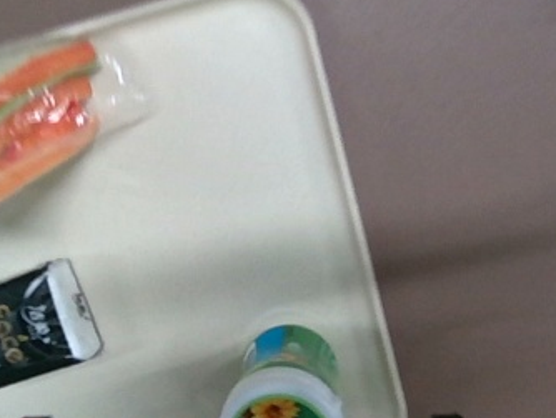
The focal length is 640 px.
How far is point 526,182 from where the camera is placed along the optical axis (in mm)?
331

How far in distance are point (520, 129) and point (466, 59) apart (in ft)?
0.149

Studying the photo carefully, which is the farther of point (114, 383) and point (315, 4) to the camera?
point (114, 383)

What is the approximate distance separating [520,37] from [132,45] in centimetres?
19.8

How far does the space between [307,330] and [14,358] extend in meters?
0.152

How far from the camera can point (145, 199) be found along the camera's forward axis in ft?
1.129

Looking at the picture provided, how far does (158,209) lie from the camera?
0.344 meters

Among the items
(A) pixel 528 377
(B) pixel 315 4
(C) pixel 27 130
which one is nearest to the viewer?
(C) pixel 27 130

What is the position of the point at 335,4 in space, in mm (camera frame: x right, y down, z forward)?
(29, -104, 324)

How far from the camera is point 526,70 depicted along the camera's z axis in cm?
32.3

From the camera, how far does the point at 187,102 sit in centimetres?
33.5

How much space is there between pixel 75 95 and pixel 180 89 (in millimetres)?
52

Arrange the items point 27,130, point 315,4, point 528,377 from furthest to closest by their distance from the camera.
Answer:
point 528,377, point 315,4, point 27,130

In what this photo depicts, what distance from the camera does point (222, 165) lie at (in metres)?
0.339

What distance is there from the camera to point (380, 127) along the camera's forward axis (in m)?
0.332

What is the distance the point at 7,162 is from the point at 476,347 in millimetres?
253

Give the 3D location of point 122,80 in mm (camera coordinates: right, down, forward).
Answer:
(-81, -67, 335)

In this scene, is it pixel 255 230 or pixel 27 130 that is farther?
pixel 255 230

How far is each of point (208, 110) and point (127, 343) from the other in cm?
13.6

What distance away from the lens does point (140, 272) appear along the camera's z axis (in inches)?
13.79

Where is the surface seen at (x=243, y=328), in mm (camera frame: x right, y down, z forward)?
(-19, 65, 351)

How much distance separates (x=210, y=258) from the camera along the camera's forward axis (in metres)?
0.347
